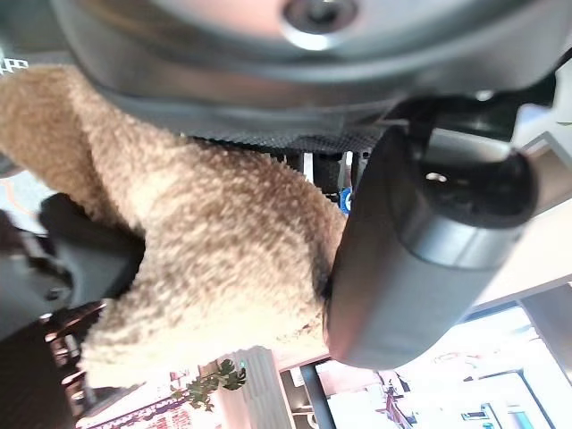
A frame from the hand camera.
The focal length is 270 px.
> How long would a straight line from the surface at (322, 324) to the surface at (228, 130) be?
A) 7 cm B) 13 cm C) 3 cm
A
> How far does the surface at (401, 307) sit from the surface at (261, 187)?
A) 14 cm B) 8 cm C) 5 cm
C
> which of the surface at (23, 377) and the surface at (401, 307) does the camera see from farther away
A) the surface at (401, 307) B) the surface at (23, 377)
B
